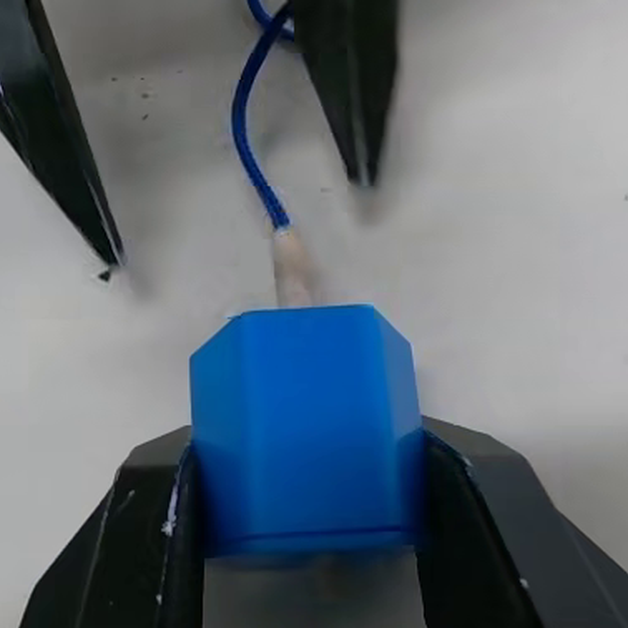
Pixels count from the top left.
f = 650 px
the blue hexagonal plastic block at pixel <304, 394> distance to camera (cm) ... 8.0
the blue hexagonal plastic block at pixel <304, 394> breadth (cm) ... 3.0
